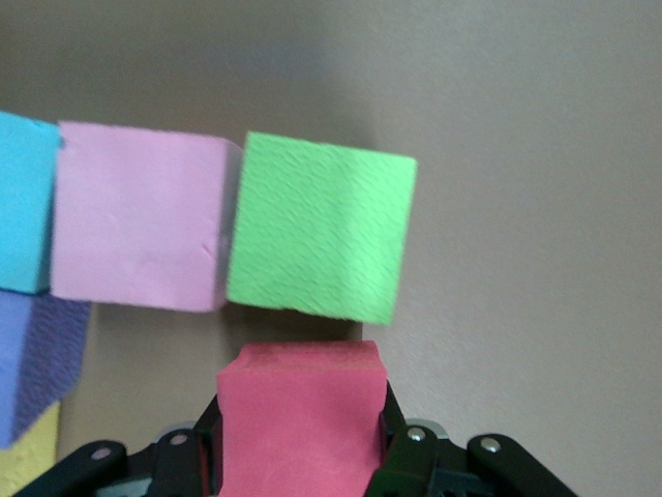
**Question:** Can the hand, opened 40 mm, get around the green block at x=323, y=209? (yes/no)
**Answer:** No.

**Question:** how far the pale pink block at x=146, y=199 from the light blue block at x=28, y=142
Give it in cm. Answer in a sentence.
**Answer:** A straight line from the pale pink block at x=146, y=199 to the light blue block at x=28, y=142 would be 4.5 cm long.

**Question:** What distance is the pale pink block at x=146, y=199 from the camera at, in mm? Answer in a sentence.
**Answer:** From where the picture was taken, the pale pink block at x=146, y=199 is about 142 mm away.

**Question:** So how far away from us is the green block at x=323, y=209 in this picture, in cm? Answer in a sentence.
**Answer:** Relative to the camera, the green block at x=323, y=209 sits at a depth of 14.4 cm.

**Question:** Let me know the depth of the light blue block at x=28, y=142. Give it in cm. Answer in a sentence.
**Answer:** Looking through the camera, the light blue block at x=28, y=142 is about 13.9 cm away.

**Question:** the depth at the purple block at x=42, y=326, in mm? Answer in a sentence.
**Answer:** The camera sees the purple block at x=42, y=326 at a depth of 158 mm.

